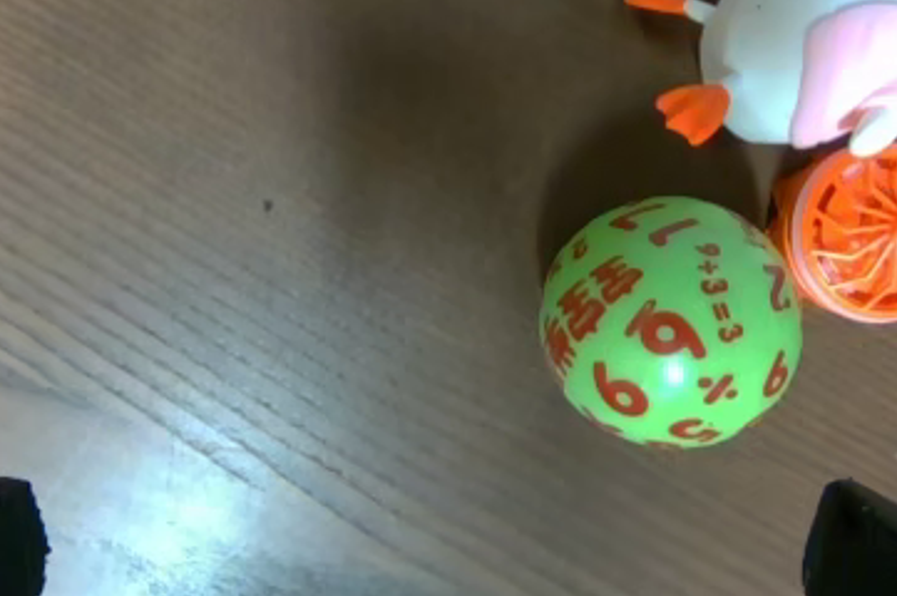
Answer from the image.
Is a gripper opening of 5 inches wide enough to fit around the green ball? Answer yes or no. yes
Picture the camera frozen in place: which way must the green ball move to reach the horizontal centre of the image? left
